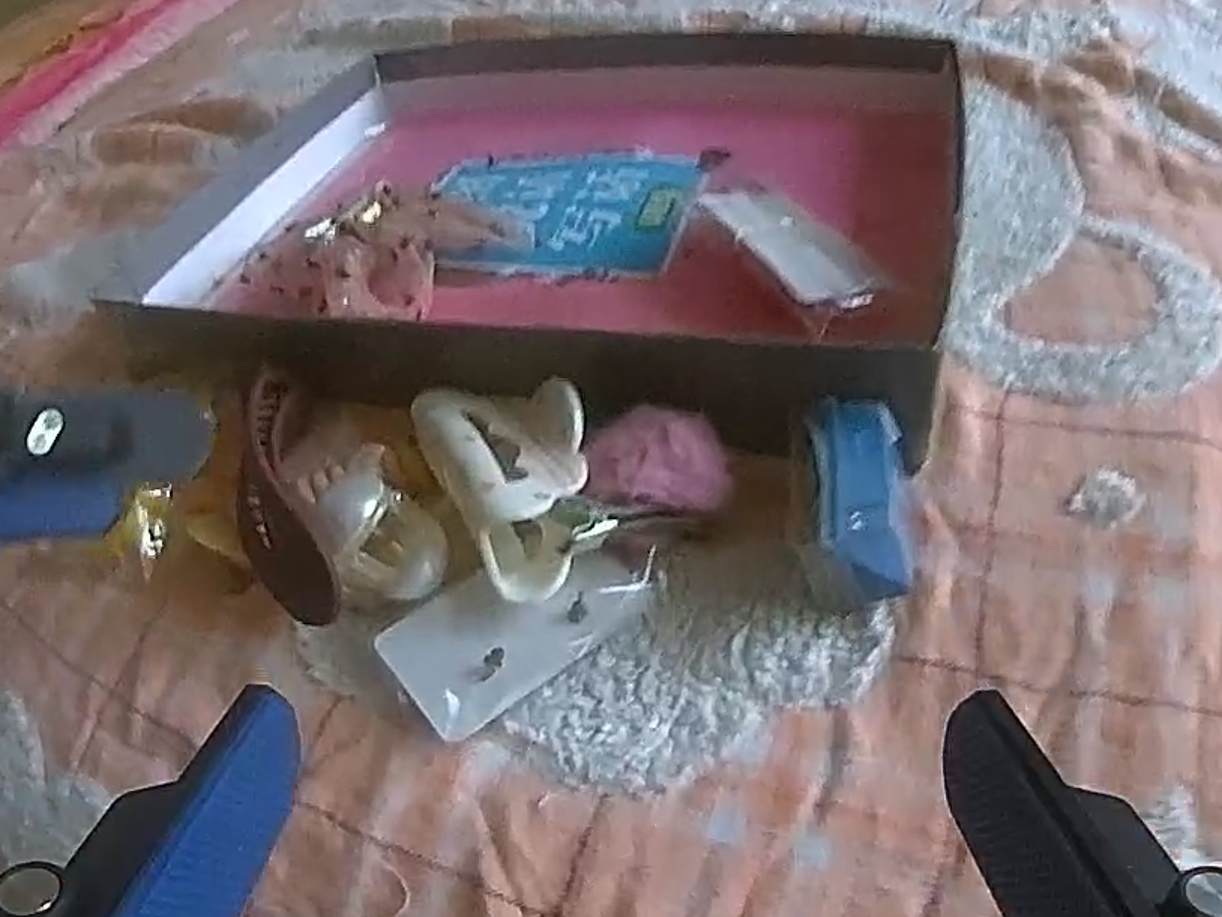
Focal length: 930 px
To nest the long brown hair clip seen at (284, 524) onto the small packet seen at (788, 248), which horizontal direction must the long brown hair clip seen at (284, 524) move as the camera sees it: left or right? Right.
If the white earring card seen at (502, 659) is dragged toward the blue clip seen at (854, 494), which side of the white earring card seen at (502, 659) trails, right or left? Left.
A crop window is centered on the blue clip seen at (854, 494). To re-center it on the long brown hair clip seen at (284, 524), which way should it slide, left or right? Left.
